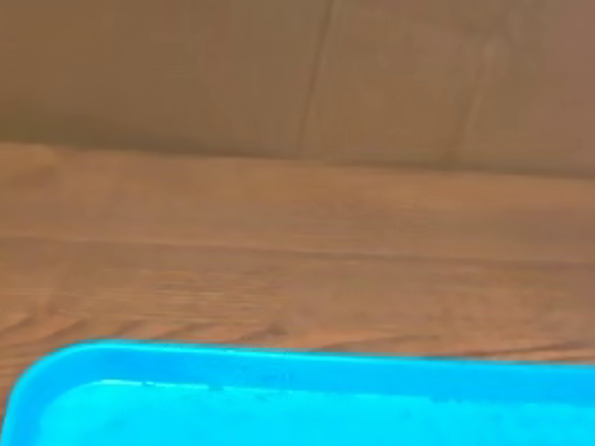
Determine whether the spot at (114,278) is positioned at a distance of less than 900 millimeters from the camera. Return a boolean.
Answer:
True
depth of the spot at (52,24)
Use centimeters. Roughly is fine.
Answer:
Around 54 centimeters.
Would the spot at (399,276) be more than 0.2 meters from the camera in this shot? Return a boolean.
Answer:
True
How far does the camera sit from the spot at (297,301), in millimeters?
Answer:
Around 439 millimeters.
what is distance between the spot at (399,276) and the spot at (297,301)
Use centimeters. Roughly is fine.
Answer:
Around 8 centimeters.
